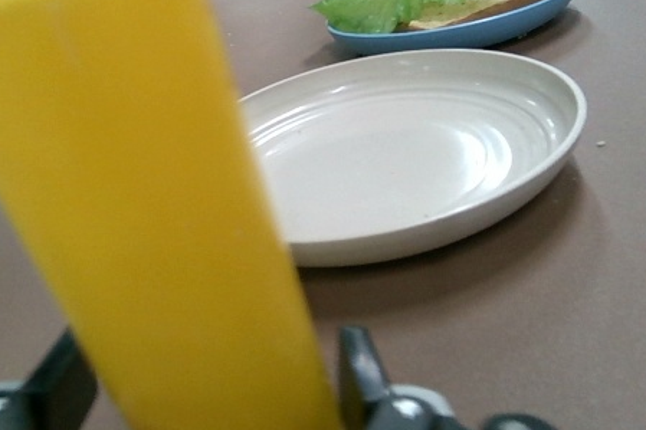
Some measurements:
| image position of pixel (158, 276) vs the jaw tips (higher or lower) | higher |
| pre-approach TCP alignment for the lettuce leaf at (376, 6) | 11.1 cm to the right, 13.8 cm up |
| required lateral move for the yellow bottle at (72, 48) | left |
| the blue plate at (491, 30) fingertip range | 30.0 cm |
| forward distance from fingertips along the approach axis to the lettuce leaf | 30.6 cm |
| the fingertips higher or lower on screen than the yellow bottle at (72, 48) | lower |
